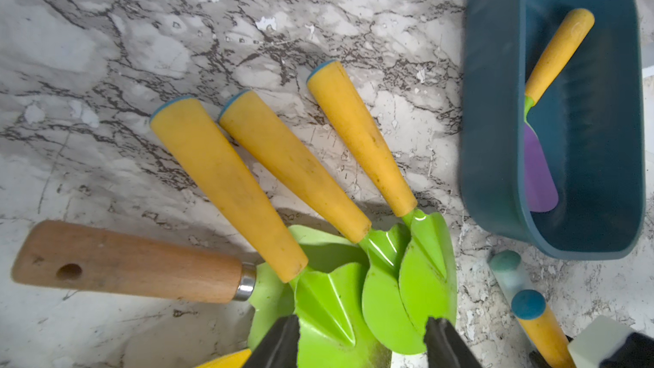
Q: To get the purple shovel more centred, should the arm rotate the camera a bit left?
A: no
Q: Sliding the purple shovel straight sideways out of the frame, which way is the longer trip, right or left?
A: left
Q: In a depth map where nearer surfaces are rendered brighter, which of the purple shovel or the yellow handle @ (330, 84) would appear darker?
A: the purple shovel
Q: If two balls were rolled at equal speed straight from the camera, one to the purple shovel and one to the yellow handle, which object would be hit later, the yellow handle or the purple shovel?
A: the purple shovel
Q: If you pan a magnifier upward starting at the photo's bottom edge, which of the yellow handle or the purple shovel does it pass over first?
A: the purple shovel
